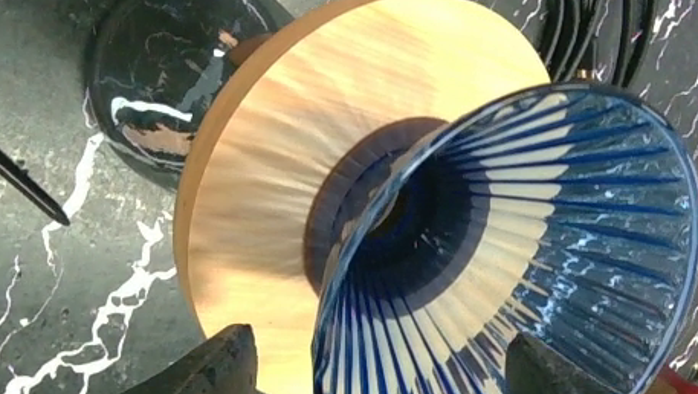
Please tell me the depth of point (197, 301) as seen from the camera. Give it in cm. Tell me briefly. Point (197, 301) sits 15.8 cm from the camera.
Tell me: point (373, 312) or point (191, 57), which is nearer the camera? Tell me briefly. In the comparison between point (373, 312) and point (191, 57), the closer to the camera is point (373, 312).
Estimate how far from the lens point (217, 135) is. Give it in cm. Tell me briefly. Point (217, 135) appears at a camera distance of 14.6 cm.
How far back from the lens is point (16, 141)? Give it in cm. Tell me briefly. In this image, the depth of point (16, 141) is roughly 26.0 cm.
